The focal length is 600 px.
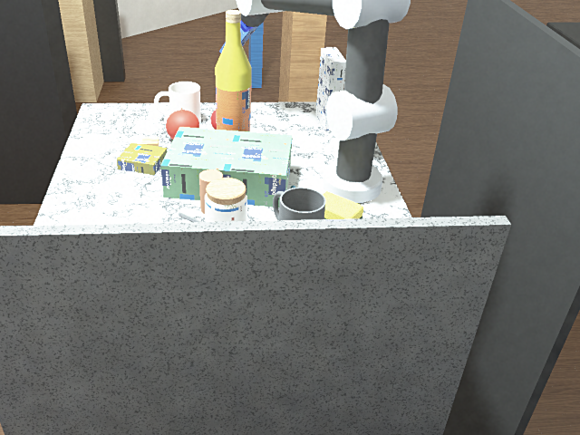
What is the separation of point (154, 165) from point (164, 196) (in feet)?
0.31

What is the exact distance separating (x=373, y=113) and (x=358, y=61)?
0.10m

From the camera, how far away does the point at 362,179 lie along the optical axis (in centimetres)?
119.8

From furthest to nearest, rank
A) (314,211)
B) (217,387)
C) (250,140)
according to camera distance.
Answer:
(250,140), (314,211), (217,387)

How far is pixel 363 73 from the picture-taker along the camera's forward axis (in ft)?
3.53

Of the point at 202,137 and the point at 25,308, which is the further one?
the point at 202,137

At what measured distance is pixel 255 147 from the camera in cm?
121.3

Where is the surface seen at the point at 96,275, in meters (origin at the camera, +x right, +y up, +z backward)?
(-0.253, -0.075, -0.779)

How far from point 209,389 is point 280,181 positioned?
40.7cm

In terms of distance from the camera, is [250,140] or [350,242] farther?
[250,140]

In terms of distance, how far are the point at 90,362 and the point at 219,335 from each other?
19.6cm

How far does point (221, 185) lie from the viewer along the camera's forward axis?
3.409ft

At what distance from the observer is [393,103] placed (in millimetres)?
1125

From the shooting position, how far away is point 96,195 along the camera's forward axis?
1177 mm

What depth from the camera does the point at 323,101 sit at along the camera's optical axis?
56.51 inches

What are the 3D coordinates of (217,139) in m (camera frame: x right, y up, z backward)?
(-0.148, 0.161, -1.234)

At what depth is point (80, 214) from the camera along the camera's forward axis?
1.12 m
